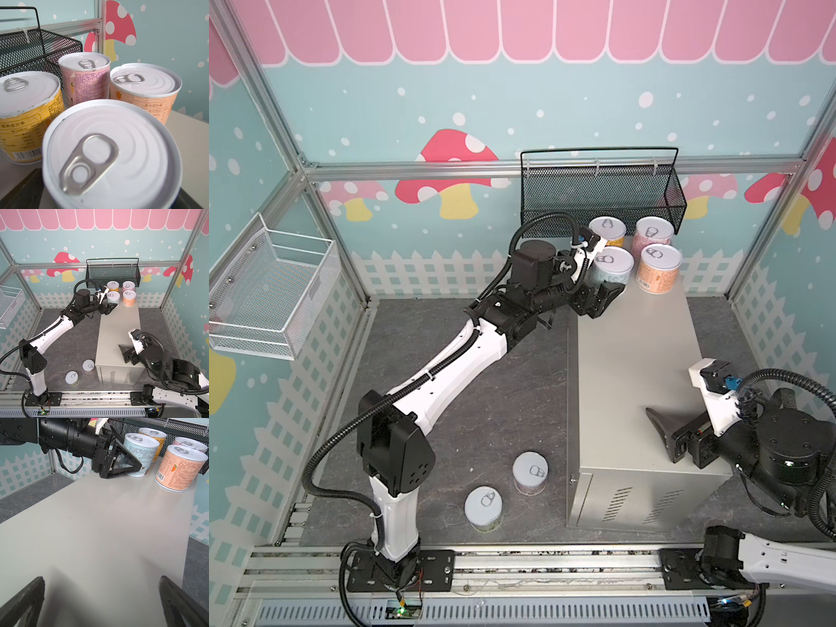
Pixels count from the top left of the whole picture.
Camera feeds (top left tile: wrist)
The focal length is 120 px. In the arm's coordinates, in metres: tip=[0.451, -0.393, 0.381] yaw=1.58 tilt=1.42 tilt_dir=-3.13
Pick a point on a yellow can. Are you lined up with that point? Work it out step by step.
Yellow can: at (18, 117)
Going straight down, the gripper lands at: (95, 177)
Offset right in the picture ≈ -0.057 m
Offset up in the picture ≈ 0.024 m
Picture right, in the arm's axes = (cos(yaw), sin(yaw)) = (cos(1.58), sin(1.58)) = (-0.009, 1.000)
Picture up, in the arm's axes = (-sin(yaw), cos(yaw)) = (-1.000, -0.009)
Move = offset right * picture right + offset up * picture up = -0.057 * (-0.009, 1.000) + 0.024 * (-1.000, -0.009) = (-0.023, -0.057) m
New position = tip + move = (0.451, -0.393) + (-0.023, -0.057) = (0.428, -0.450) m
Length of the move = sqrt((-0.023)^2 + (-0.057)^2) = 0.061 m
Lined up (within 0.02 m)? 0.061 >= 0.02, so no
